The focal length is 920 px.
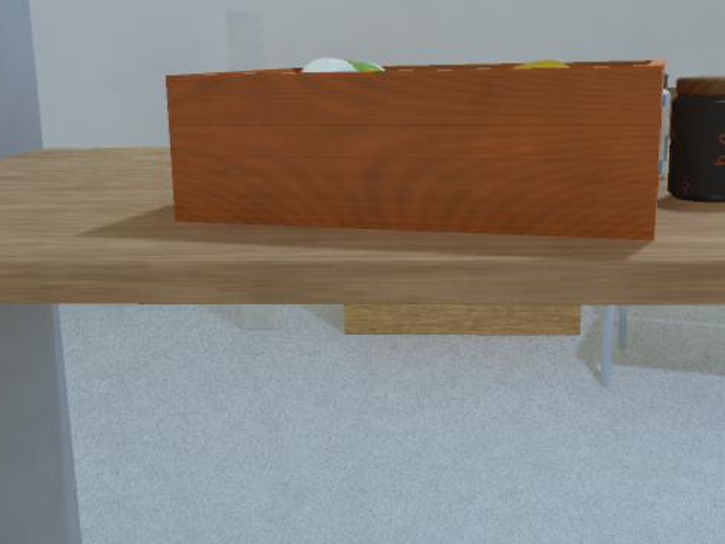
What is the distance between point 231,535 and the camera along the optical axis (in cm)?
191.5

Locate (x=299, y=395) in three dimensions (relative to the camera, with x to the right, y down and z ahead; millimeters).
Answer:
(-186, 363, 2694)

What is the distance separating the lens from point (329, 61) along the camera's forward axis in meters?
0.806

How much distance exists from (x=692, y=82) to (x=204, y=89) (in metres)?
0.410

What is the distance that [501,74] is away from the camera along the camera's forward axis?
0.654 metres

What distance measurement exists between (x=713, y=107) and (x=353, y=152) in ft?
1.028

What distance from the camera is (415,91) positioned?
67.6 cm

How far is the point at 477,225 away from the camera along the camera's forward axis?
68.5 cm

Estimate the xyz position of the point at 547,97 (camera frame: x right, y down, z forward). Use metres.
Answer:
(0.131, -0.123, 0.648)

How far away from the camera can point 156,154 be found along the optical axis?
4.271 feet

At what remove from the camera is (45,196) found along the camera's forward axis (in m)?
0.920

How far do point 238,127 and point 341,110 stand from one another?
0.288 ft

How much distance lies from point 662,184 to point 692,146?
12.0 cm

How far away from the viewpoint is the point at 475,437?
2.379 meters

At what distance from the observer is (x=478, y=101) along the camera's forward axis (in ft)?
2.177

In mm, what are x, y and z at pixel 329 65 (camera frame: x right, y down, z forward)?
(-29, -181, 800)
